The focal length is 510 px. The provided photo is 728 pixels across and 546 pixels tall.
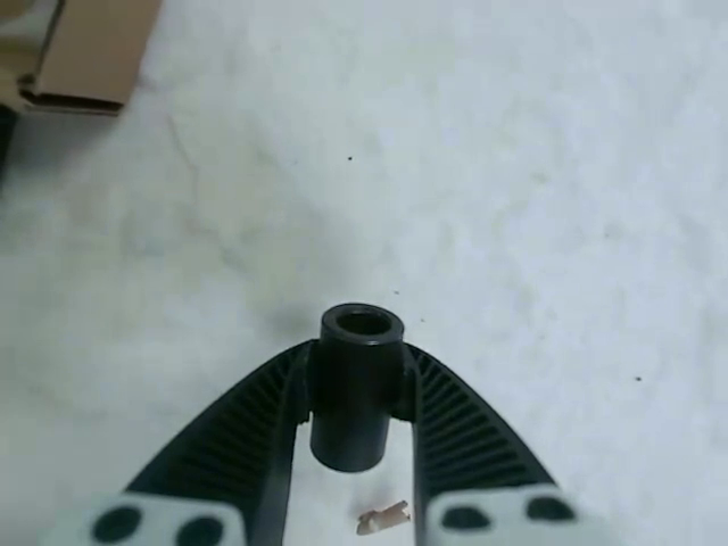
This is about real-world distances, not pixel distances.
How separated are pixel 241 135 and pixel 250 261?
1.28 inches

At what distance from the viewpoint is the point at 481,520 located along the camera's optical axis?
0.074m

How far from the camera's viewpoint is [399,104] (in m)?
0.125

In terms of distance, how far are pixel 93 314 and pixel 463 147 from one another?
11.1 centimetres

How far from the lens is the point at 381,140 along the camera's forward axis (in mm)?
128

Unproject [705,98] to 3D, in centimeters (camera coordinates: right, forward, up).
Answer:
(7.9, 12.2, 4.2)

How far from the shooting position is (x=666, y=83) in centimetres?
12.2

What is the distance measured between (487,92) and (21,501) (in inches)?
7.42

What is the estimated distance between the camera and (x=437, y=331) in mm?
142

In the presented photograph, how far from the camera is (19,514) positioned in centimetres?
16.7

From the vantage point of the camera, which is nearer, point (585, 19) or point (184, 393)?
point (585, 19)

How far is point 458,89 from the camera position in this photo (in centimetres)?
12.4

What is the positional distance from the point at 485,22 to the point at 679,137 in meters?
0.055

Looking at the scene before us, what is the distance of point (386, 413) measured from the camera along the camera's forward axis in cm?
11.8

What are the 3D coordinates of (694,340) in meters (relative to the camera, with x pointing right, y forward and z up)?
(0.087, 0.141, -0.018)

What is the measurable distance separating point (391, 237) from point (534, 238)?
1.46 inches

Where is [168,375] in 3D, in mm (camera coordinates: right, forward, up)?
(-60, 149, -30)

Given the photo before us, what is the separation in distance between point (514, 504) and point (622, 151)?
0.091m

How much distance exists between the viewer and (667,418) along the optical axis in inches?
5.82
